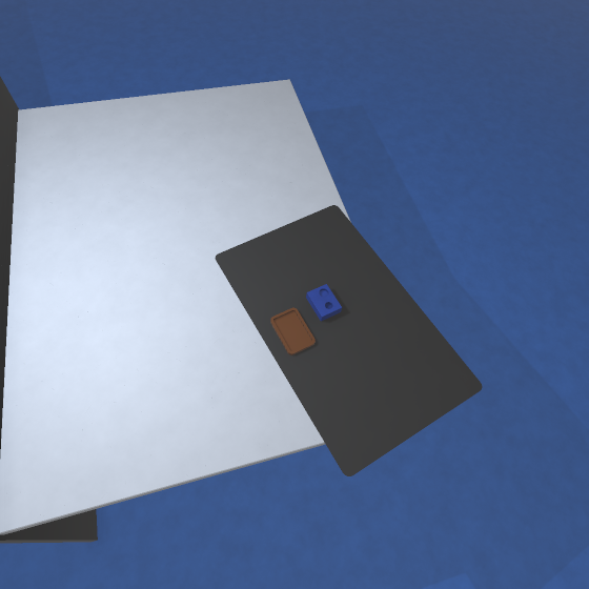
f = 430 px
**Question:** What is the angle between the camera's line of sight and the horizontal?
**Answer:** 60°

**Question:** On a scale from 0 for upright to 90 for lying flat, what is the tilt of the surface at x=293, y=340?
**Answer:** 89°

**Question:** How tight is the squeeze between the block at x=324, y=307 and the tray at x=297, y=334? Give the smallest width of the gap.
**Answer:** 0.042 m

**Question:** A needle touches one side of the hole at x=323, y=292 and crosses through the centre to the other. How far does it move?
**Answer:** 0.026 m

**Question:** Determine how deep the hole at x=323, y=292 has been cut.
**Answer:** 0.010 m

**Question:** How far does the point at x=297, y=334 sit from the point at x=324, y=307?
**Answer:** 0.102 m

